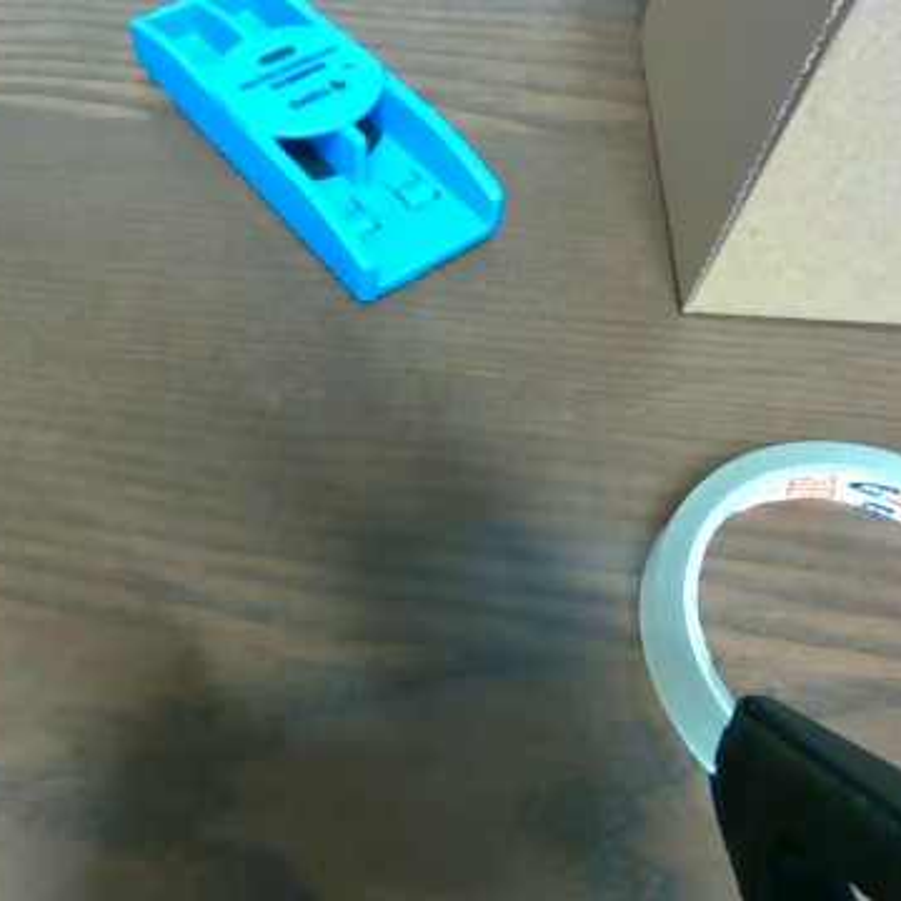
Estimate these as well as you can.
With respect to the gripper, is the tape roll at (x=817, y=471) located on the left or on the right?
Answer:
right
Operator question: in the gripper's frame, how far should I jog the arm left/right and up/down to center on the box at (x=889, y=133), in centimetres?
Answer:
right 12.0 cm, then up 5.8 cm
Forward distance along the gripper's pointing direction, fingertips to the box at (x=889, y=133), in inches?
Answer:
4.5 in
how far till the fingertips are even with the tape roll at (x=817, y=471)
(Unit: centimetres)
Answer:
10.3 cm
